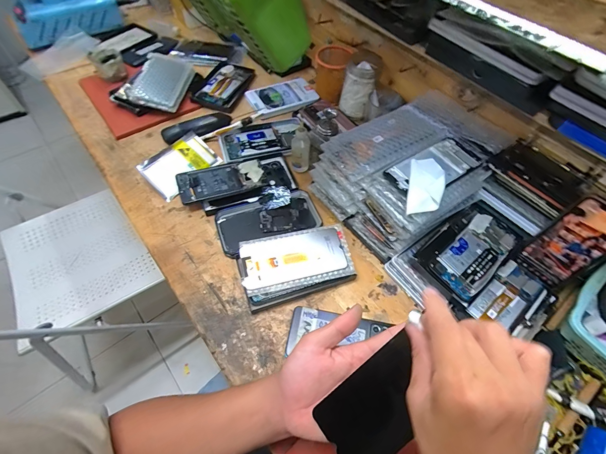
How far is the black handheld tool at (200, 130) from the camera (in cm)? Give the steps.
Edges: (162, 137), (231, 117)
Real span parallel to the image plane: about 15.1 cm
Apparent span = sqrt((231 - 162)^2 + (137 - 117)^2) = 72 px
Focal length: about 300 px
Depth = focal length * real span / apparent span = 300 * 15.1 / 72 = 62.9 cm
